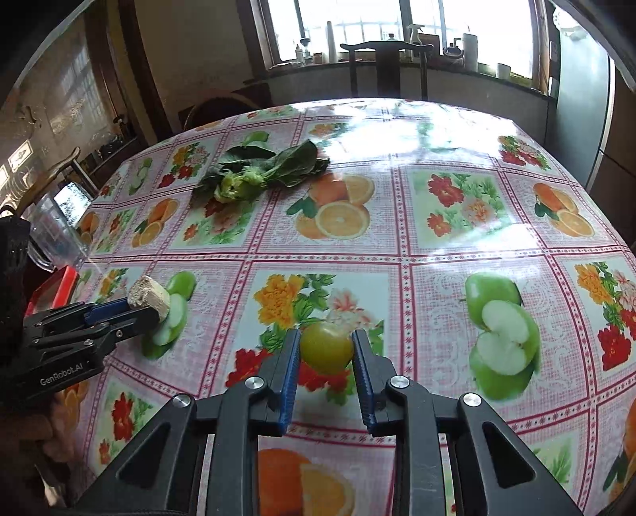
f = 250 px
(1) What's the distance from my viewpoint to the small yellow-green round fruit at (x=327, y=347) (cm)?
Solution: Maybe 10.5 cm.
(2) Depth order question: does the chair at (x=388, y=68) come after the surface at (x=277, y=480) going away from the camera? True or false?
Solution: true
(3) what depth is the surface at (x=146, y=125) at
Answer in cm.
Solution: 111.4 cm or so.
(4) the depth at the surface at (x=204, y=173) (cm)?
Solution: 29.9 cm.
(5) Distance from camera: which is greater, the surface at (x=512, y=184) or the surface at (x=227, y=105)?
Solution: It's the surface at (x=227, y=105).
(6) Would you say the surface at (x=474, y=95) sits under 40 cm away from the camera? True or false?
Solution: false
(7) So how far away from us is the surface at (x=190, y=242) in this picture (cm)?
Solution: Close to 22.7 cm.
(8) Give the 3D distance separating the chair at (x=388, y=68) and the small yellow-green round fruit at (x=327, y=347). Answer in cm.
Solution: approx 132.3 cm
